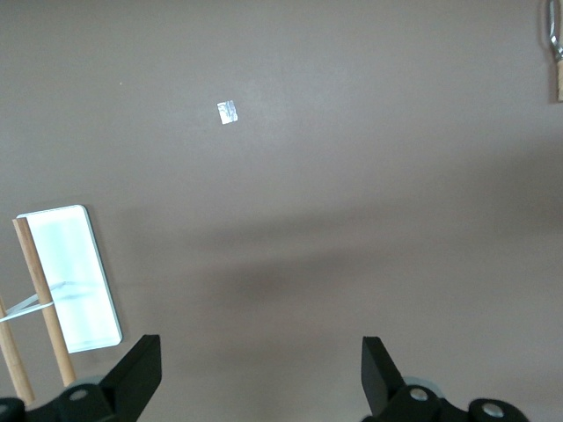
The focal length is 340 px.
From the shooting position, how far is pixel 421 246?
22.02 inches

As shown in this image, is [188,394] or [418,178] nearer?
[418,178]

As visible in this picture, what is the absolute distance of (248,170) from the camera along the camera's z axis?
532 millimetres

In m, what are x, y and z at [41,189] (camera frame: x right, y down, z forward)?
(-0.379, -0.040, 0.528)

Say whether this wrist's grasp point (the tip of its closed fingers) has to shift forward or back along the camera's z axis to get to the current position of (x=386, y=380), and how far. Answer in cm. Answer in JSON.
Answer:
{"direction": "back", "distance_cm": 5.0}

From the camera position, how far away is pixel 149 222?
54.1 cm

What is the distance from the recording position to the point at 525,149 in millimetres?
537

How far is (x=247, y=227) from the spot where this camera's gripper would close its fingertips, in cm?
38.8

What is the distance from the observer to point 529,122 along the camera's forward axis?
0.53m

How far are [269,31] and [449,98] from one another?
29.0 cm

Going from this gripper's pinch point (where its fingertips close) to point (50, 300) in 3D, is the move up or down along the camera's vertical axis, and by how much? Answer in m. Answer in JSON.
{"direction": "down", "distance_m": 0.053}

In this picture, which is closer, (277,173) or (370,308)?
(277,173)

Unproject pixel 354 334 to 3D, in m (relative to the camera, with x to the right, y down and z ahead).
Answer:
(0.120, 0.205, 0.582)

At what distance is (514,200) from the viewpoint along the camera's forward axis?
55.1cm

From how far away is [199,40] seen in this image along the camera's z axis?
498 mm

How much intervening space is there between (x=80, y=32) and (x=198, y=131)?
217 mm

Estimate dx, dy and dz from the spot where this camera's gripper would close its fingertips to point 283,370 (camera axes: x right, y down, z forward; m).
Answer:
(0.009, 0.209, 0.426)

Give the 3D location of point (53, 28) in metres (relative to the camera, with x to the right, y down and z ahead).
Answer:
(-0.334, -0.270, 0.490)

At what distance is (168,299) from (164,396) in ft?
0.59

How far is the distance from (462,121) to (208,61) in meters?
0.40

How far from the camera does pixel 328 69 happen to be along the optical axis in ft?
1.67

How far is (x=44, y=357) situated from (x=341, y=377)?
51.0cm

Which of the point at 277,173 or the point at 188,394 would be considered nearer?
the point at 277,173

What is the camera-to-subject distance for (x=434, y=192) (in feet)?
1.79

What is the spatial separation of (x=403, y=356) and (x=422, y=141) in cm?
36.7
